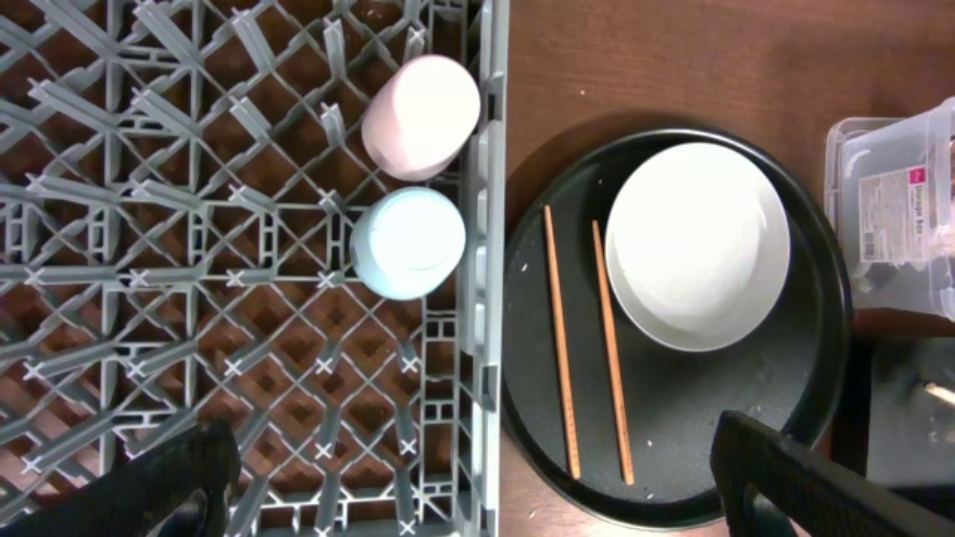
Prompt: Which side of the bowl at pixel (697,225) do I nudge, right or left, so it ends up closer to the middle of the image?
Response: right

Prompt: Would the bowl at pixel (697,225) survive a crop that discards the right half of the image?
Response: no

